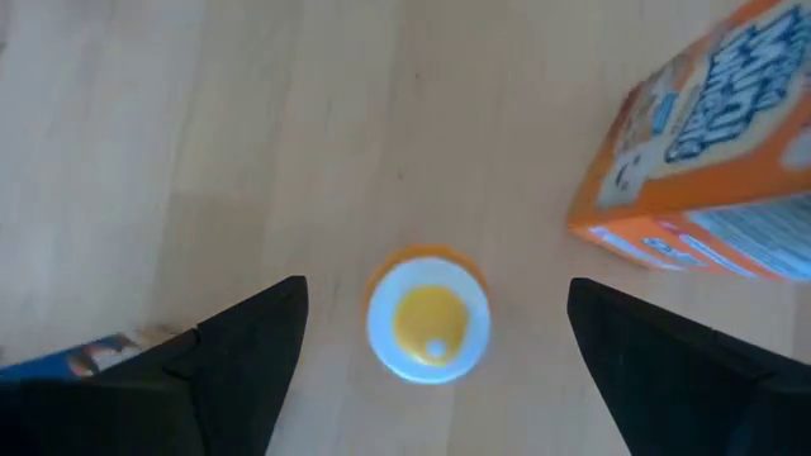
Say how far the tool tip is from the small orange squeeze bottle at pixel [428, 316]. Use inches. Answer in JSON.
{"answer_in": 1.0}
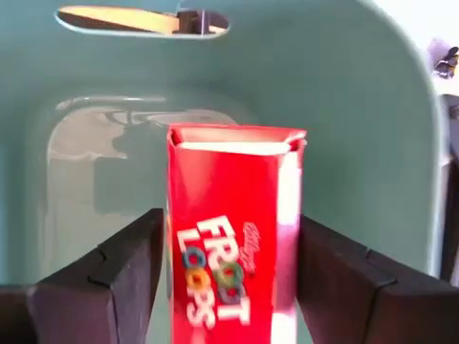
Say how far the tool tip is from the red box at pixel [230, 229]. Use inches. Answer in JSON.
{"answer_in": 1.2}
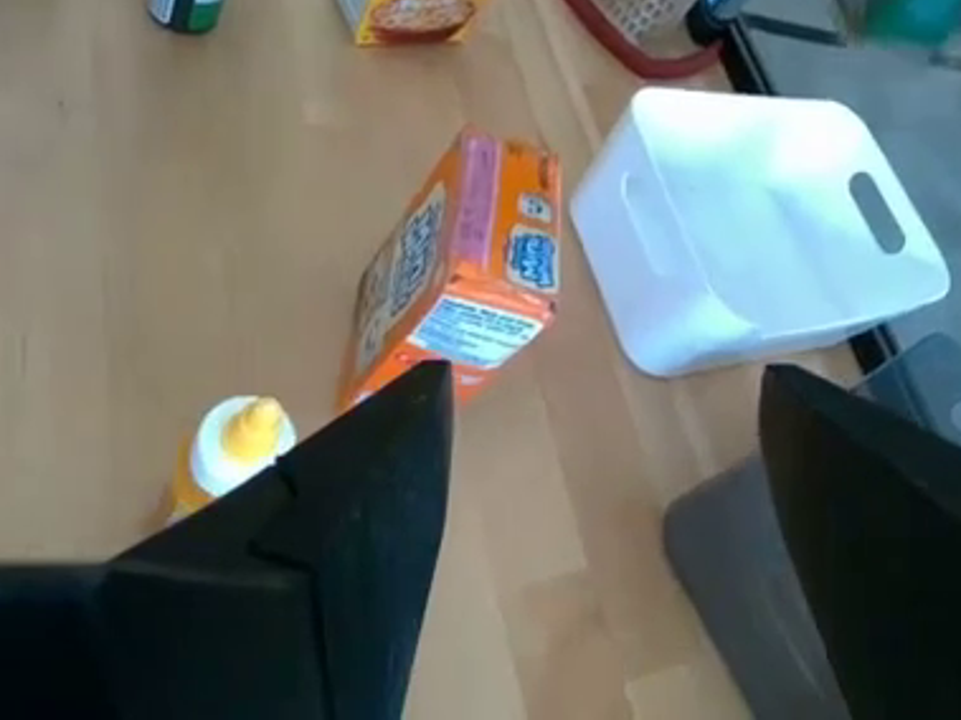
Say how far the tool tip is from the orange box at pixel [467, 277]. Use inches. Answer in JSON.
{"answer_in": 6.2}
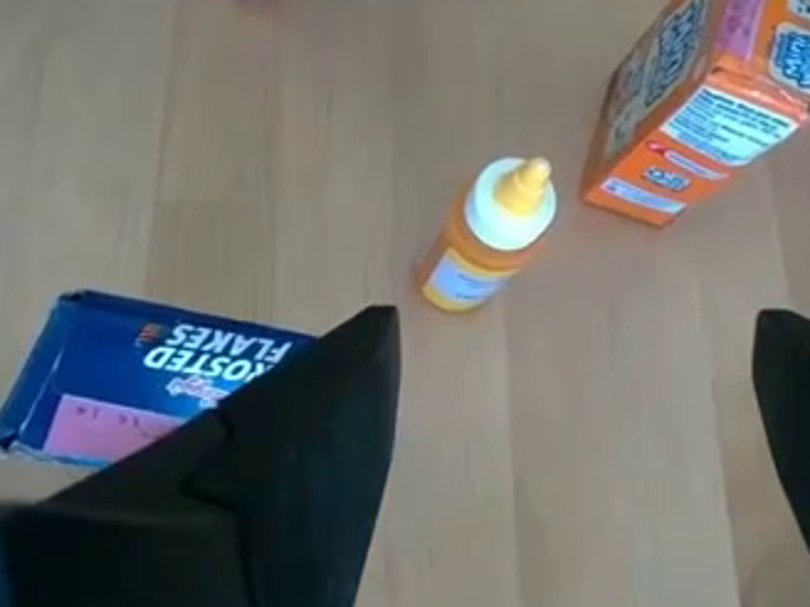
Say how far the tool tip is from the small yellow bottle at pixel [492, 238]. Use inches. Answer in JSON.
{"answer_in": 5.8}
